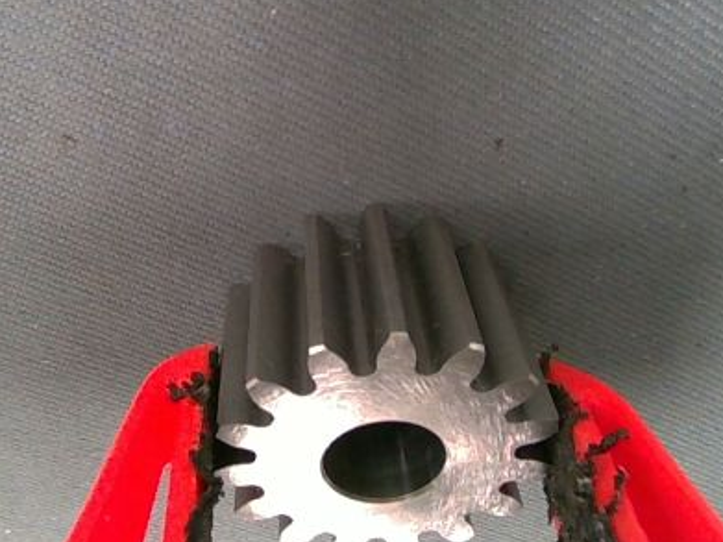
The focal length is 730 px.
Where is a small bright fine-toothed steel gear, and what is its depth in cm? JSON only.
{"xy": [385, 394], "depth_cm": 8.0}
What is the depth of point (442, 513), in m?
0.092
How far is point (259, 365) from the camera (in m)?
0.080
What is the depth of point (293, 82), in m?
0.090
